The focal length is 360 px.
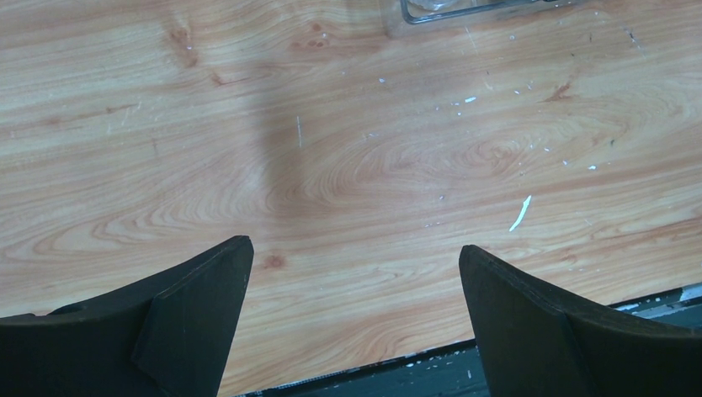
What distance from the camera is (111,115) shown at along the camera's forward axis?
0.25 metres

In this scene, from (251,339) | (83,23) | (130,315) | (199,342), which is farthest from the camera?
(251,339)

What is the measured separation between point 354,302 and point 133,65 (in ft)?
0.79

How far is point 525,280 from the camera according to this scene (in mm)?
99

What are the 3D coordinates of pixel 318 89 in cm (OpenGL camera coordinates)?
(-2.3, 7.9, -26.4)

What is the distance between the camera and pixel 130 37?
0.24m

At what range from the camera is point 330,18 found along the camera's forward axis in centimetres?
25.4

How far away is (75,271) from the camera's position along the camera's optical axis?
274 millimetres

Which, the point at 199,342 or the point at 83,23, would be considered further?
the point at 83,23

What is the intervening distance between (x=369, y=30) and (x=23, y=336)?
0.26 metres

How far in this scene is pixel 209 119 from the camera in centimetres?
26.0

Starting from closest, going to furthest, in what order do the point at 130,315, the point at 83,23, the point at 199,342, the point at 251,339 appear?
the point at 130,315, the point at 199,342, the point at 83,23, the point at 251,339

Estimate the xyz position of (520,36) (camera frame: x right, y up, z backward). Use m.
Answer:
(0.127, 0.122, -0.271)

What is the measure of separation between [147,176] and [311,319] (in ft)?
0.56

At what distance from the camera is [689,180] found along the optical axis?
0.32 m

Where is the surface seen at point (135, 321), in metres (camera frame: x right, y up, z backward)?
(-0.044, -0.025, -0.074)

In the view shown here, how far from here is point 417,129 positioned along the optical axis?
0.913 ft

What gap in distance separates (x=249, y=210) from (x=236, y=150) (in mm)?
47

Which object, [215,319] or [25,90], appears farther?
[25,90]

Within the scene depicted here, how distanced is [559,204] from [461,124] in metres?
0.11

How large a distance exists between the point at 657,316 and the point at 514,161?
9.06 inches

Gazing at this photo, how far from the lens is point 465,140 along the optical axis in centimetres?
28.5

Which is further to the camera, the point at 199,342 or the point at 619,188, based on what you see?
the point at 619,188
